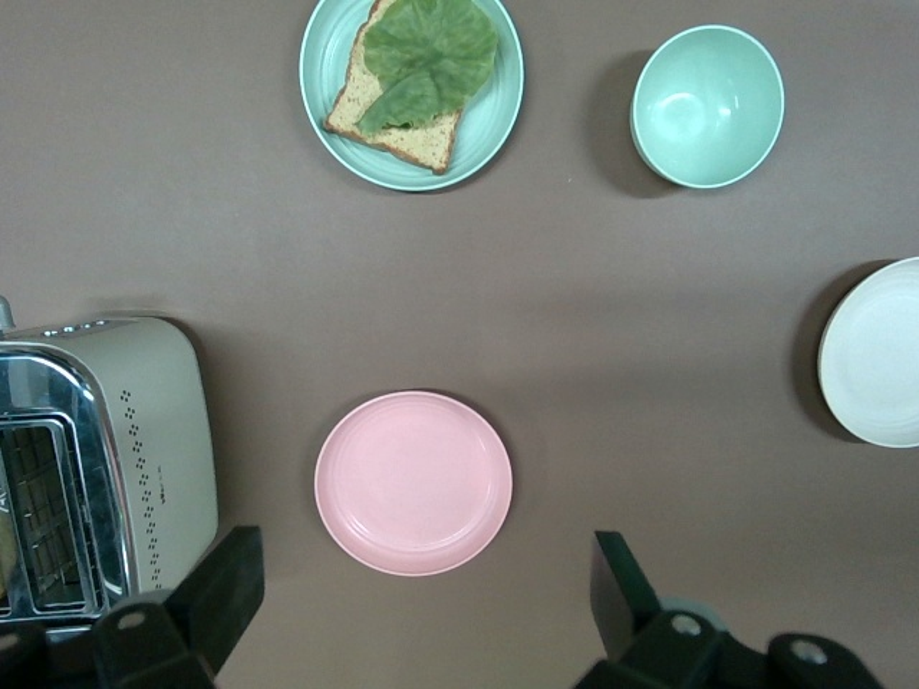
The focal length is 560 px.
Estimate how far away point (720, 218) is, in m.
0.548
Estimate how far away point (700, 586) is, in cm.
61.9
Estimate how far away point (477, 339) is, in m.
0.558
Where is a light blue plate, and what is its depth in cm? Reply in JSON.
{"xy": [490, 118], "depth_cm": 51.2}
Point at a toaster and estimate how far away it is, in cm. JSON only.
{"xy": [106, 455], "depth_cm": 38.3}
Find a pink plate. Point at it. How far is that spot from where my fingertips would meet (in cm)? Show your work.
Where the fingertips would meet: at (429, 561), depth ≈ 16.4 cm
Pink plate: at (412, 470), depth ≈ 57.7 cm
Ahead = object depth − fingertip depth = 57.7 − 16.4 = 41.3 cm
Right of the fingertips ≈ -4.3 cm
Down from the fingertips ≈ 6.1 cm
Total distance = √(ahead² + right² + down²) = √(41.3² + (-4.3)² + 6.1²) = 42.0 cm
